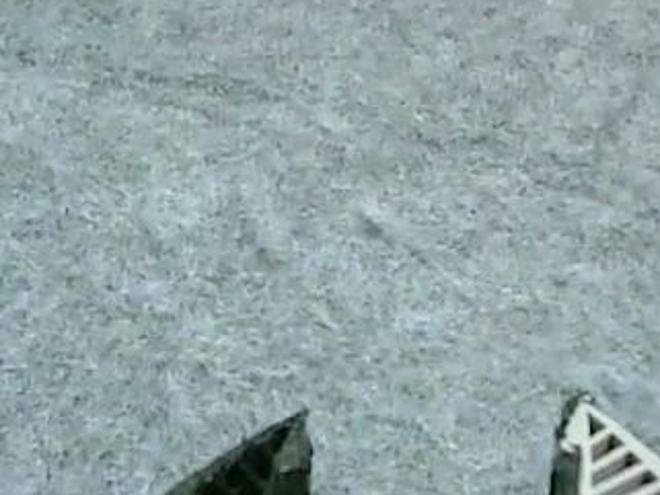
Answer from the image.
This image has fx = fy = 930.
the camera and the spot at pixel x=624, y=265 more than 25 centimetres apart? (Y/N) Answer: N
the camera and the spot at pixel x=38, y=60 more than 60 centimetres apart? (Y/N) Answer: N
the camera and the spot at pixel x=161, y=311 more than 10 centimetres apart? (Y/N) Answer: Y
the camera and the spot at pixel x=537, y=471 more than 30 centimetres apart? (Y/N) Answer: N
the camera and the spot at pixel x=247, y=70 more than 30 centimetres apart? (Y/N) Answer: N
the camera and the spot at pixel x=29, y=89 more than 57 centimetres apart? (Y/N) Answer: N
